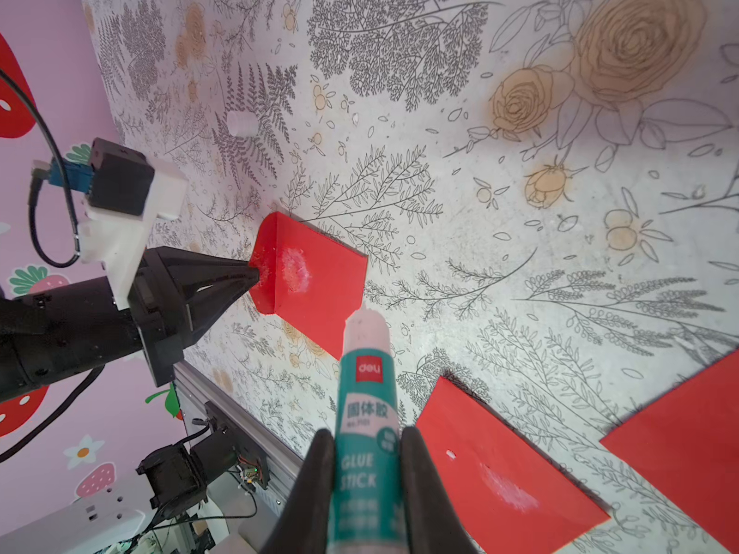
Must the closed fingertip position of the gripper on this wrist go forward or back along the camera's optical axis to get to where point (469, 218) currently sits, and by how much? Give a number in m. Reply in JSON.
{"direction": "forward", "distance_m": 0.088}

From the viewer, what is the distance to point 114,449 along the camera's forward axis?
70.1 centimetres

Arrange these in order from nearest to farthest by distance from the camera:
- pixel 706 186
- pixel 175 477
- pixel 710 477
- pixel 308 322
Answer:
pixel 706 186, pixel 710 477, pixel 308 322, pixel 175 477

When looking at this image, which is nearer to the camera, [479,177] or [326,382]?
[479,177]

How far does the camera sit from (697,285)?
0.426 ft

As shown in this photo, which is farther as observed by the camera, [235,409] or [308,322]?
[235,409]

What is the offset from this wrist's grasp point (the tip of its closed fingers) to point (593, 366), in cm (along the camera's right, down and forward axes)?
(11.7, -0.6, 6.7)

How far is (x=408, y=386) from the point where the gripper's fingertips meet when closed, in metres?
0.164

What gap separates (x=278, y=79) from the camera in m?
0.255

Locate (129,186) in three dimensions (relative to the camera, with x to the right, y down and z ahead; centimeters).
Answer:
(-14.4, -5.1, 18.2)

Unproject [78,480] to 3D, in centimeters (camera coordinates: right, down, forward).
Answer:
(-62.4, 40.7, 66.1)

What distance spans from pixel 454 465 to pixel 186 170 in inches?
17.54

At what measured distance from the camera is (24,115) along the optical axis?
20.19 inches

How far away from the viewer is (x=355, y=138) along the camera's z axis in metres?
0.220

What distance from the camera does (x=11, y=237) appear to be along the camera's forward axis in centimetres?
52.4

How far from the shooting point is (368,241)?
0.239 meters

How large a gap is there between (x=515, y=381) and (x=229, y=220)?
338mm

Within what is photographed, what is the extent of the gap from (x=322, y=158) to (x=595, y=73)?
0.177 metres

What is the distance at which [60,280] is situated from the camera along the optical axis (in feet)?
1.893

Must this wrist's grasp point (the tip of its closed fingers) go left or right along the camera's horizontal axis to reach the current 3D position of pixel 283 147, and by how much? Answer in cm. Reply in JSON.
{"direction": "left", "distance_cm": 7.6}

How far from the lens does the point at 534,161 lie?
155 millimetres

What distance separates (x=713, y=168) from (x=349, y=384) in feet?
0.506

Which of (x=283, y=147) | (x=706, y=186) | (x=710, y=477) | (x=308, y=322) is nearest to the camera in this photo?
(x=706, y=186)

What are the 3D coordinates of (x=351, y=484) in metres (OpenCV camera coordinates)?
(-0.005, 0.047, 0.076)

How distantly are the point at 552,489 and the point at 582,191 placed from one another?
0.549 feet

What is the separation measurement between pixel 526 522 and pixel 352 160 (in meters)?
0.265

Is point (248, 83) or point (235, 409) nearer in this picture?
point (248, 83)
